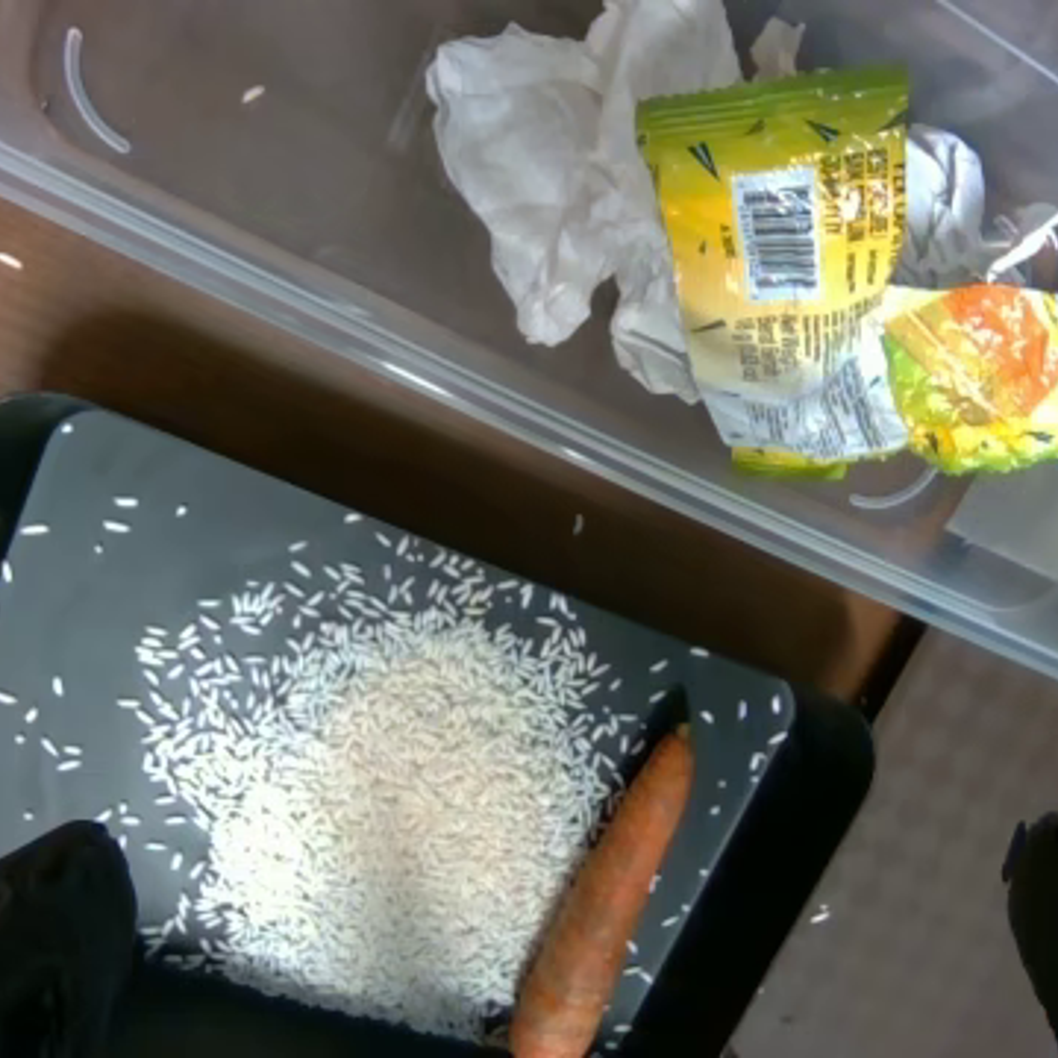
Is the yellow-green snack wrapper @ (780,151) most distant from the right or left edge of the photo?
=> Left
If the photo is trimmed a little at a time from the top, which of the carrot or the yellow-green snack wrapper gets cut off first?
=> The yellow-green snack wrapper
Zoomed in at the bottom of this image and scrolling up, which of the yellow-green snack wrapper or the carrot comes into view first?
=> The carrot
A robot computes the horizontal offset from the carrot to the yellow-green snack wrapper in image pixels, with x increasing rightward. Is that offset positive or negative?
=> Positive
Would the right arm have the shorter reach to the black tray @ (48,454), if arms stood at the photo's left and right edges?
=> No
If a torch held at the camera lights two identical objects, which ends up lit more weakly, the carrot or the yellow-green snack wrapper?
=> The carrot
